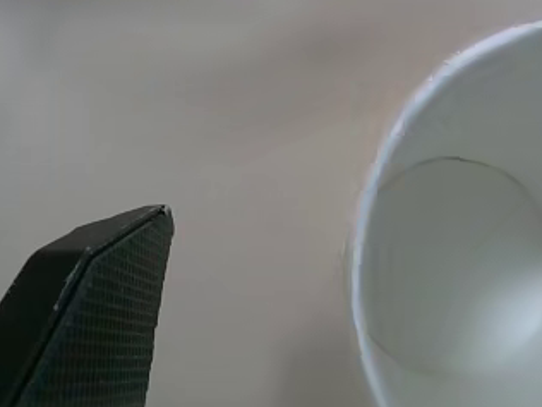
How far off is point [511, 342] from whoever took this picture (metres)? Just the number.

0.159

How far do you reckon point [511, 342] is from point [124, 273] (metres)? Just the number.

0.109

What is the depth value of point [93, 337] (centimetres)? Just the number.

7.5

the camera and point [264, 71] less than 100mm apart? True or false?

False

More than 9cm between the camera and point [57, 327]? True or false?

False

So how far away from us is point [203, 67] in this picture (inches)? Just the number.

6.7

